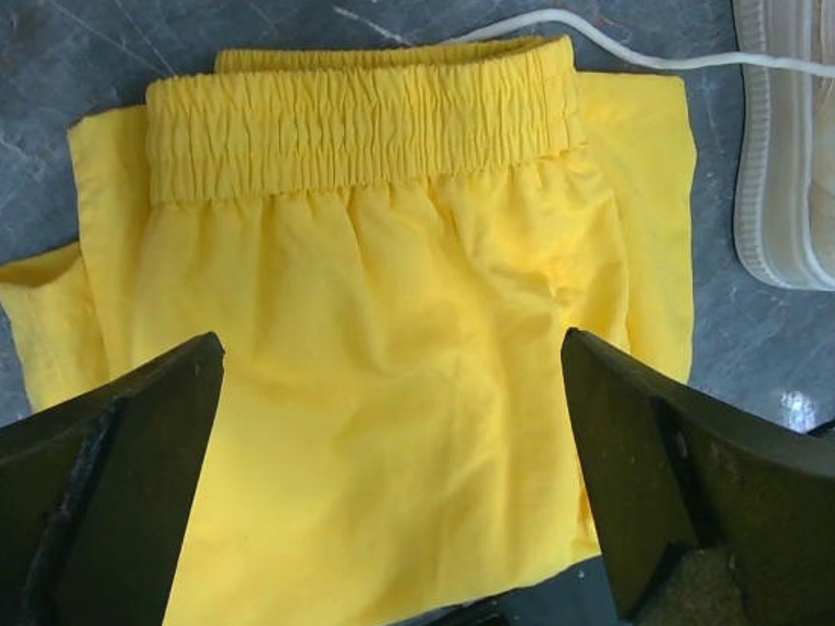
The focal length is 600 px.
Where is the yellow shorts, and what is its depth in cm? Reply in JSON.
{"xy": [390, 256], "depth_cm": 26.8}
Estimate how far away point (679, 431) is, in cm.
9.1
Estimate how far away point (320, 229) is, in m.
0.249
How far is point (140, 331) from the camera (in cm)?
22.8
